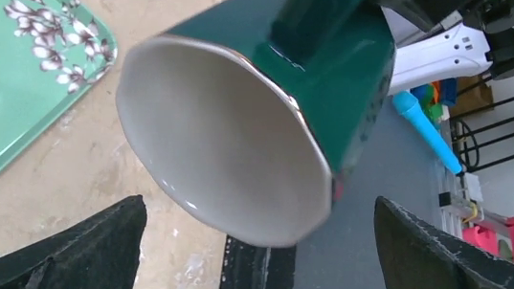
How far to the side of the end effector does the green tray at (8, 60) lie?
left: 0.28 metres
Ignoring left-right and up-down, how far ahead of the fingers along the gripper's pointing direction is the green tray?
0.27 metres
